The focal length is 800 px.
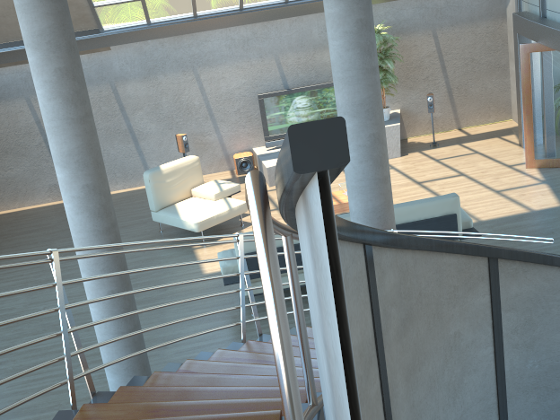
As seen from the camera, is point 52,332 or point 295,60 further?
point 295,60

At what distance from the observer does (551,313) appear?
236 inches

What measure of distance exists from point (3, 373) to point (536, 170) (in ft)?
27.4

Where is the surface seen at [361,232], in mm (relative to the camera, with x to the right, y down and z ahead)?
(362, 102, 3541)

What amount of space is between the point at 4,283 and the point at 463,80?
915 centimetres

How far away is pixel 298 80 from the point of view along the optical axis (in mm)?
14855

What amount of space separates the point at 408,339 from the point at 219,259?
1.35 m

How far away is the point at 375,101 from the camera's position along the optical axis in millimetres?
6426

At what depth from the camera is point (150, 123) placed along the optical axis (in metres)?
14.7

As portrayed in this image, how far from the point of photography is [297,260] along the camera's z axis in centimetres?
898

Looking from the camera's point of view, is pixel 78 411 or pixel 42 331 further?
pixel 42 331

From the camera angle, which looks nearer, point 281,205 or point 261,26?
point 281,205

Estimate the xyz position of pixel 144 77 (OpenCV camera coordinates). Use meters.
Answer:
(-2.46, -2.40, 14.45)

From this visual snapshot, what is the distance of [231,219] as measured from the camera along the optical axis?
12.4 metres

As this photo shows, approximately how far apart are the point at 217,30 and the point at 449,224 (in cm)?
699

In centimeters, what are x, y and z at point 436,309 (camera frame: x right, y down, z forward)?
(95, 60, 482)

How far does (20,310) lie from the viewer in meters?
10.2

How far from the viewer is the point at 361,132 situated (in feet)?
21.2

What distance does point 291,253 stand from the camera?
2864 mm

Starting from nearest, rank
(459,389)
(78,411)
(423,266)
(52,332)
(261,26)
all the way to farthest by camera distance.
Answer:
(78,411) → (423,266) → (459,389) → (52,332) → (261,26)

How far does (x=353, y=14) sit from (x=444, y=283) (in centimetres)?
238

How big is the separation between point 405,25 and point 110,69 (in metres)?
5.47

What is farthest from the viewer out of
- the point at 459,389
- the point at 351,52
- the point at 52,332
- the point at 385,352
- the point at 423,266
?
the point at 52,332
